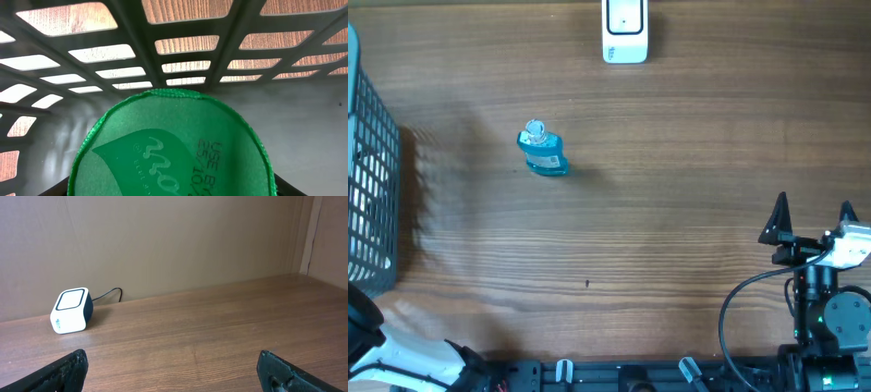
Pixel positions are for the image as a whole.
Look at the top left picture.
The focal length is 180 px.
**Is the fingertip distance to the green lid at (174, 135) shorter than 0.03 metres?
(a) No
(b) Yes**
(a)

